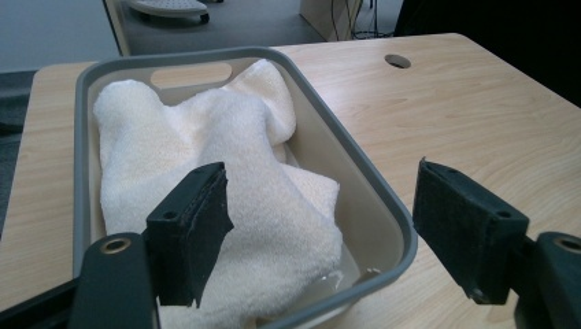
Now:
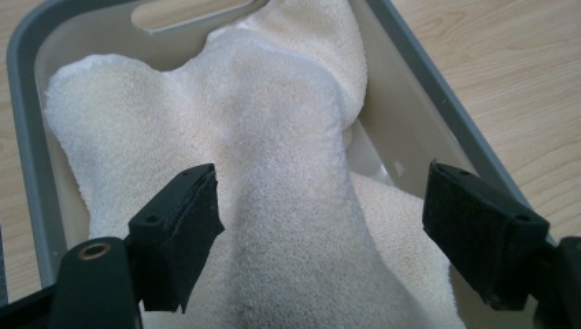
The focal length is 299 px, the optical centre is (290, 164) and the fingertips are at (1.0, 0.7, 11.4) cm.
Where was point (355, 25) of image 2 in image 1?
[287, 92]
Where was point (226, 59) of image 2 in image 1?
[206, 96]
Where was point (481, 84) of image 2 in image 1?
[380, 144]
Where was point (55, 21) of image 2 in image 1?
[107, 70]
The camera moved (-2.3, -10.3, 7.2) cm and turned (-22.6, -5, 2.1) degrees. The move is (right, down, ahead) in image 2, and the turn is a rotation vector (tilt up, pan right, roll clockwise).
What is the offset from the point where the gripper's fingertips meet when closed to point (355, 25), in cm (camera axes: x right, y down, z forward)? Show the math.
In image 1: (287, 92)
Lens distortion: small
With the camera's turn undone = (287, 92) rotated by (22.6, 5, -2.1) degrees = (310, -55)
Shift in y = -55 - 25 = -80 px
Pixels from centre = -55 - 164 = -219 px
Depth = (focal length * move down - pixels from centre * move ahead) / shift = (299 * (-10.3) - (-219) * 7.2) / (-80) = (-3079.7 - (-1576.8)) / (-80) = -1502.9 / (-80) = 18.8 cm
Right of the camera = (x - centre x) * depth / focal length = (355 - 290) * 18.8 / 299 = 4.1 cm
Down from the camera = (y - centre y) * depth / focal length = (25 - 164) * 18.8 / 299 = -8.7 cm
From the fingertips = (right, down, depth) - fingertips = (4.1, -8.7, 18.8) - (1.0, 0.7, 11.4) = (3.1, -9.4, 7.4) cm
Would closing now pinch that exact spot? no
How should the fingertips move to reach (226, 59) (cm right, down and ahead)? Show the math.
In image 1: (206, 96)
Lens distortion: small
With the camera's turn undone = (206, 96) rotated by (22.6, 5, -2.1) degrees = (215, -41)
Shift in y = -41 - 59 = -100 px
Pixels from centre = -41 - 164 = -205 px
Depth = (focal length * move down - pixels from centre * move ahead) / shift = (299 * (-10.3) - (-205) * 7.2) / (-100) = (-3079.7 - (-1476)) / (-100) = -1603.7 / (-100) = 16.0 cm
Right of the camera = (x - centre x) * depth / focal length = (226 - 290) * 16.0 / 299 = -3.4 cm
Down from the camera = (y - centre y) * depth / focal length = (59 - 164) * 16.0 / 299 = -5.6 cm
From the fingertips = (right, down, depth) - fingertips = (-3.4, -5.6, 16.0) - (1.0, 0.7, 11.4) = (-4.4, -6.3, 4.6) cm
Would closing now pinch that exact spot? no
